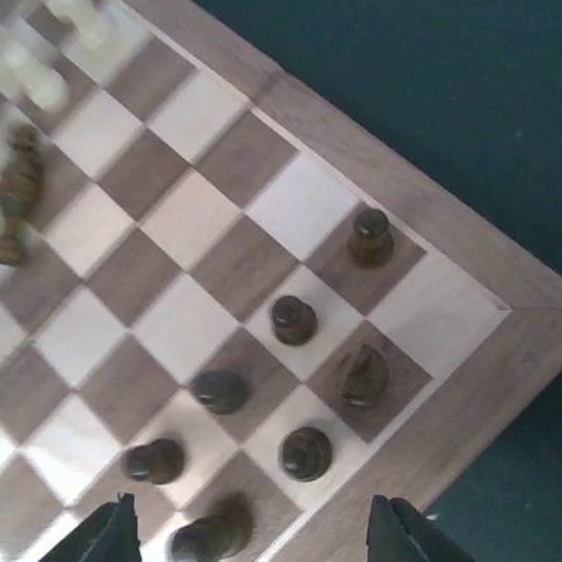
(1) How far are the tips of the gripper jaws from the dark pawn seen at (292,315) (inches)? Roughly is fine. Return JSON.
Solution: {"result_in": 3}
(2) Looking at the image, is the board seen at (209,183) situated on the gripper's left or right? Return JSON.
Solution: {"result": "left"}
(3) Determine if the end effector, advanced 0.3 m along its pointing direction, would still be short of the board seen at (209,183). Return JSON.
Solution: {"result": false}
